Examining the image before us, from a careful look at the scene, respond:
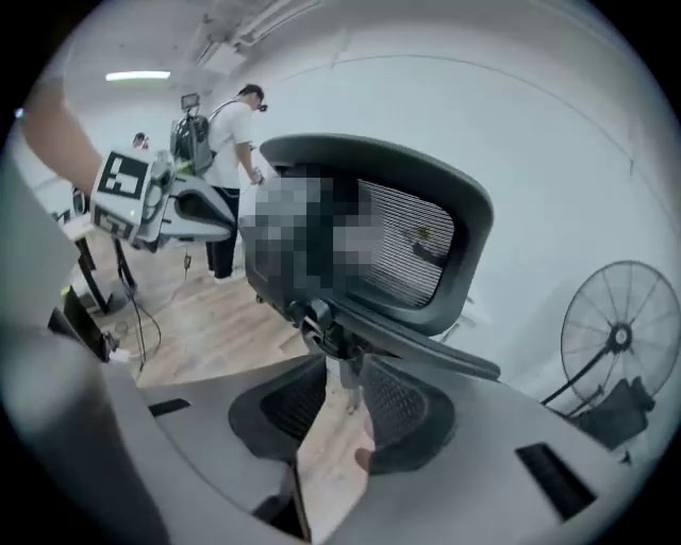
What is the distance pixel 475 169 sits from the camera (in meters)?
0.90

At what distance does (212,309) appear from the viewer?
140.2cm

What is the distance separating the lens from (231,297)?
163.8 centimetres

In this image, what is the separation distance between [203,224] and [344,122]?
187.9 centimetres

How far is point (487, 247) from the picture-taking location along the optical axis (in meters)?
0.95

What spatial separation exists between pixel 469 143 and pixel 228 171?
6.541ft

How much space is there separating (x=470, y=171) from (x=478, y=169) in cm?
6.3

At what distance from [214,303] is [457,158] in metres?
2.66

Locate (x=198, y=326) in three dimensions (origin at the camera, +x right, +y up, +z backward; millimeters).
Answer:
(-1361, -504, -1169)

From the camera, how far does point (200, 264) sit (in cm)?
188.6

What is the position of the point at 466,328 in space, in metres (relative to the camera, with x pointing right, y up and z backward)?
(0.572, -0.258, -0.618)

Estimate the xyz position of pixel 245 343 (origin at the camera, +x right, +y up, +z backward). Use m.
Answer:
(-0.874, -0.630, -1.240)

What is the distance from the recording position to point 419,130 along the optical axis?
3.310 feet

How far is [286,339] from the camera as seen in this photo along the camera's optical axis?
4.671 ft

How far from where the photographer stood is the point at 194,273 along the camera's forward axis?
170.6 centimetres

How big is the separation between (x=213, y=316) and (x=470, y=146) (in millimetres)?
2740

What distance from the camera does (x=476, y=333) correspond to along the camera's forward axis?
593 millimetres
